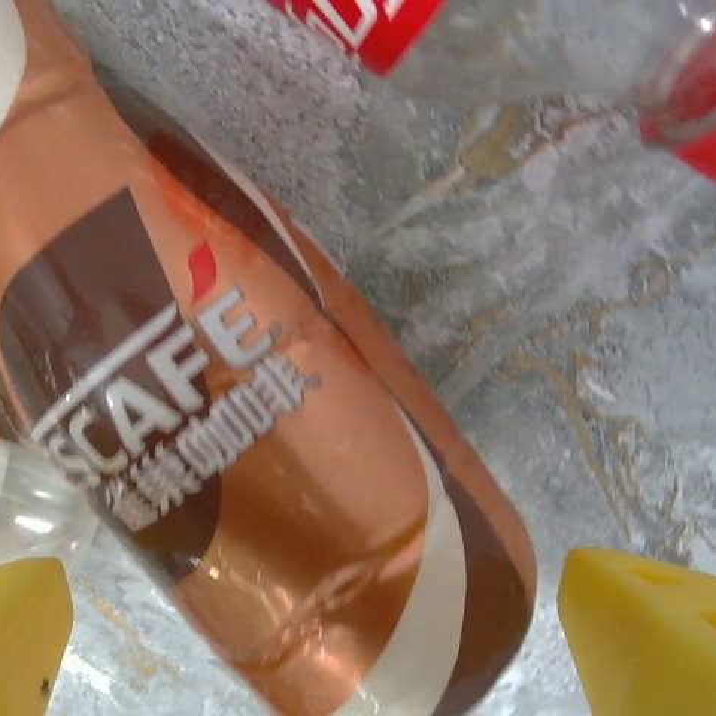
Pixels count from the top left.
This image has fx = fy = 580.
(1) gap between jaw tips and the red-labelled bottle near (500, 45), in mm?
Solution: 107 mm.
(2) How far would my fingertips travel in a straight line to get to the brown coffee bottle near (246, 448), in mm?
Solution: 30 mm.
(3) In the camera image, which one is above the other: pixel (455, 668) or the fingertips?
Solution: The fingertips.
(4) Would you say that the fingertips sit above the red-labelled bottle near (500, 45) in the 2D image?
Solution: No.
